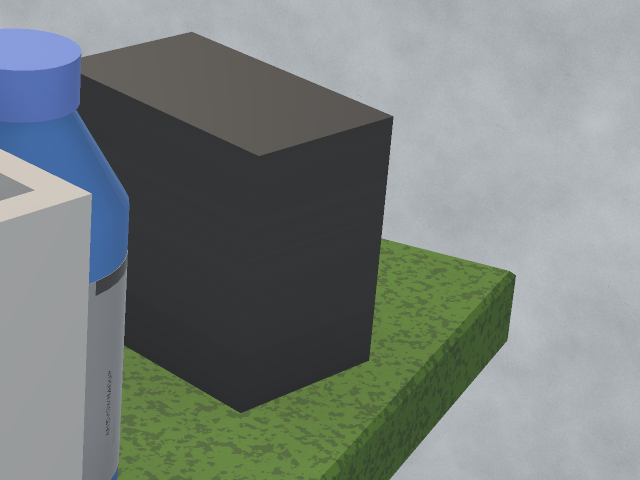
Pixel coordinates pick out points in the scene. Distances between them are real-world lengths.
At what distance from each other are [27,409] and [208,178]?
152mm

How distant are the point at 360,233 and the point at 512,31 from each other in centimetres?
39.8

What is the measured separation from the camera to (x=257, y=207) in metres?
0.562

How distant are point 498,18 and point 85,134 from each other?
515 mm

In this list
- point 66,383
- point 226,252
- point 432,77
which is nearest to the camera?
point 66,383

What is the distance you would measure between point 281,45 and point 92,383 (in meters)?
0.550

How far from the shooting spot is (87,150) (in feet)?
1.597

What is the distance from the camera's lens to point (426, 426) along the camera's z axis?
0.637 metres

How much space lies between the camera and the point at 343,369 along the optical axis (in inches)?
24.29

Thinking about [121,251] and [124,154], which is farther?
[124,154]

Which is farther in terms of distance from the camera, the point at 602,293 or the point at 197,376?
the point at 602,293

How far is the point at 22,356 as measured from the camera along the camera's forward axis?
1.402 ft

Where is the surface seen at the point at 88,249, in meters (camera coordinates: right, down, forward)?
(-0.050, 0.002, 0.431)

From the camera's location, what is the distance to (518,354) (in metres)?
1.038

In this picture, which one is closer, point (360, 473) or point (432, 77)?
point (360, 473)

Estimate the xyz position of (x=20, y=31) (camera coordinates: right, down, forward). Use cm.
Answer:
(-7.3, -5.1, 49.3)

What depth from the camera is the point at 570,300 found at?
1.014 meters

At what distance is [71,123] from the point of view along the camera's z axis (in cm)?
48.4

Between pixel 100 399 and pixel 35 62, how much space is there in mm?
88

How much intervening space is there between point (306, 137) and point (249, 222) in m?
0.029

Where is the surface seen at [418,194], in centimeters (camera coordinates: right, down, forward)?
(5.0, -2.3, 102.9)

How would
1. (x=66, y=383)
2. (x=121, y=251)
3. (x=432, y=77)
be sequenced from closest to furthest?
(x=66, y=383)
(x=121, y=251)
(x=432, y=77)

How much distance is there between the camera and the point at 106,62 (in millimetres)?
614
